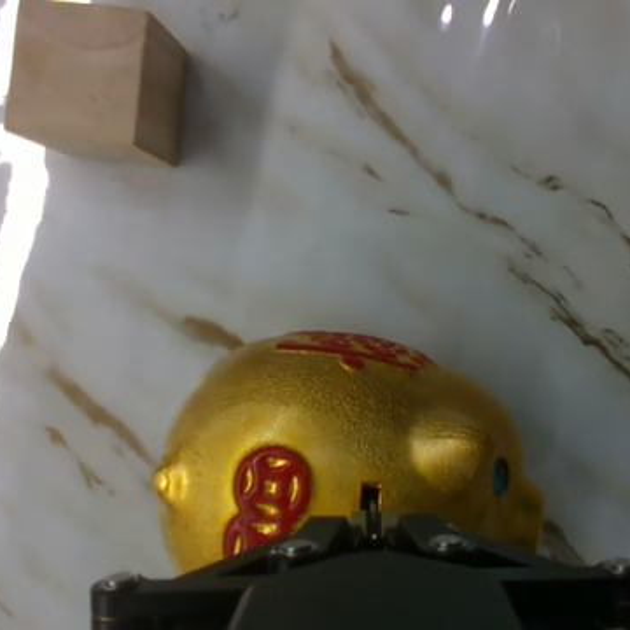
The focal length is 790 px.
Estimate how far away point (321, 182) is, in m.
0.399
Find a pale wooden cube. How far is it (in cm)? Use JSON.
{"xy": [98, 60], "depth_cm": 34.4}
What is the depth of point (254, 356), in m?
0.314
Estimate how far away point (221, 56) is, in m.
0.401
